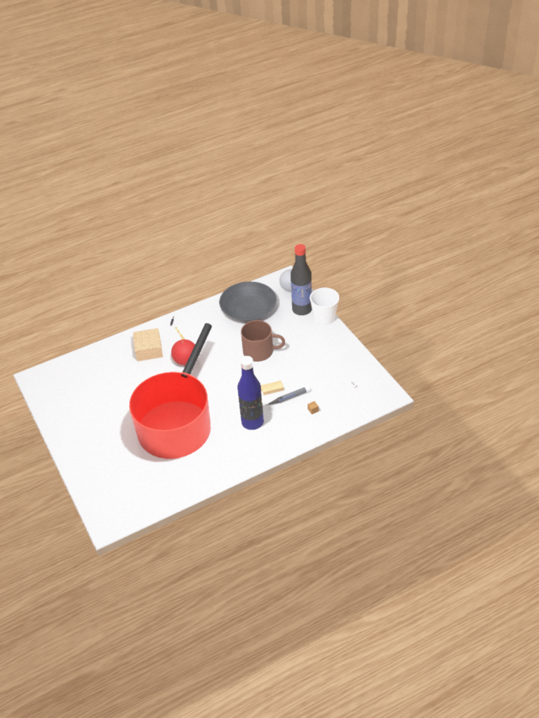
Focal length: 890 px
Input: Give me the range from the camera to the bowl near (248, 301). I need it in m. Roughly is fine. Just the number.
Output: 2.6
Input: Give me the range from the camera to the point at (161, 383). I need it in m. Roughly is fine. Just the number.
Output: 2.3
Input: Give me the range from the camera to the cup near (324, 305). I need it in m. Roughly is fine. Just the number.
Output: 2.6
